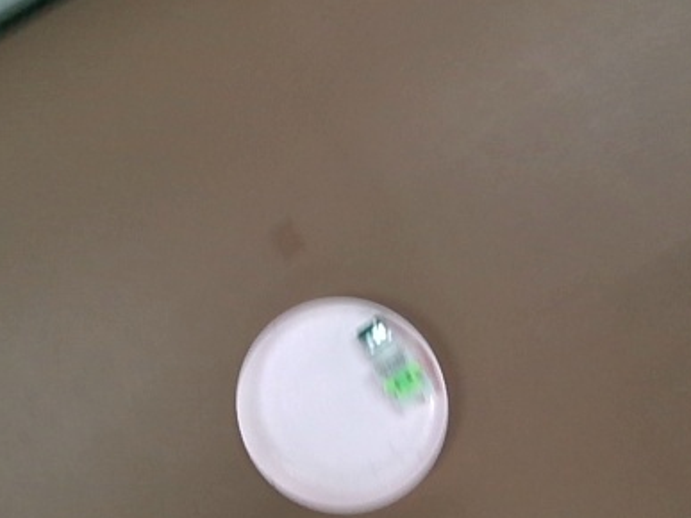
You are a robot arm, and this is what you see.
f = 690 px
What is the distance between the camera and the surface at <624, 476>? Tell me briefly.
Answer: Somewhere near 0.586 m.
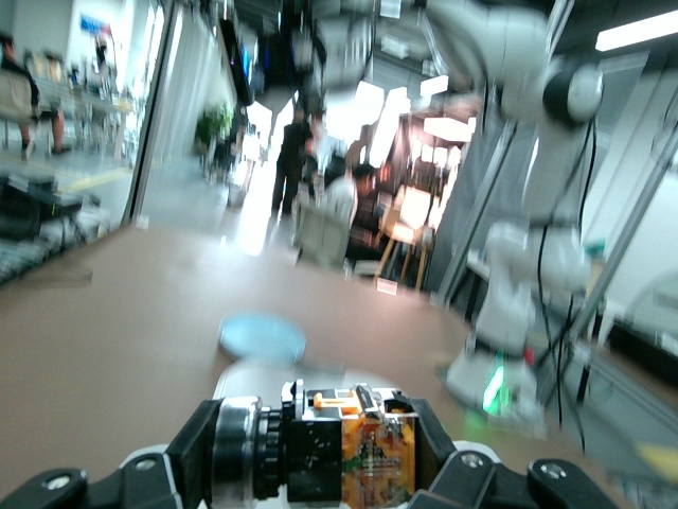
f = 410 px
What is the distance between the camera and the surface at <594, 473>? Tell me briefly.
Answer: Somewhere near 0.772 m.
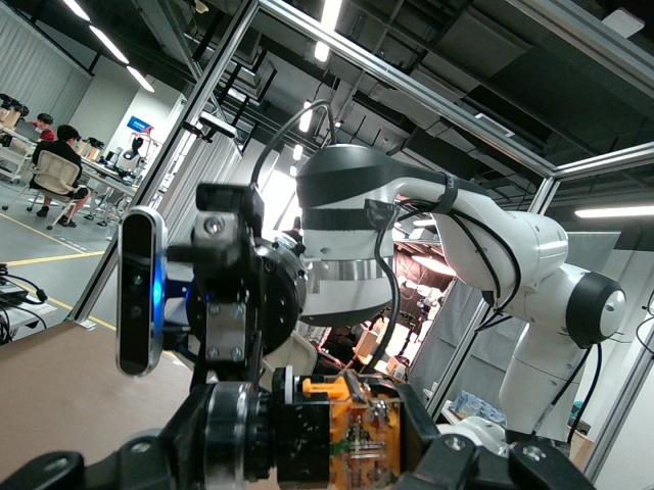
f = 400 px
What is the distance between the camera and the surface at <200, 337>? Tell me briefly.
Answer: Somewhere near 0.225 m.
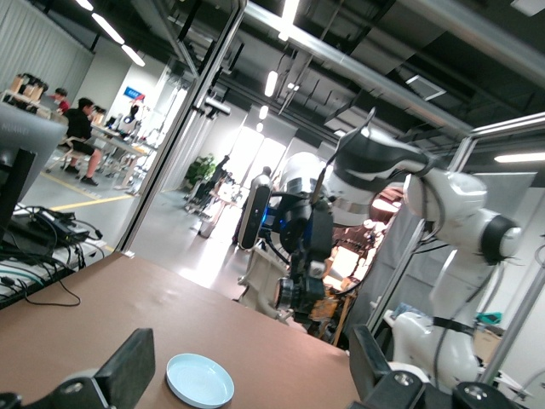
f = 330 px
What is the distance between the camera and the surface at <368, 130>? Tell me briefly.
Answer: Somewhere near 0.535 m.
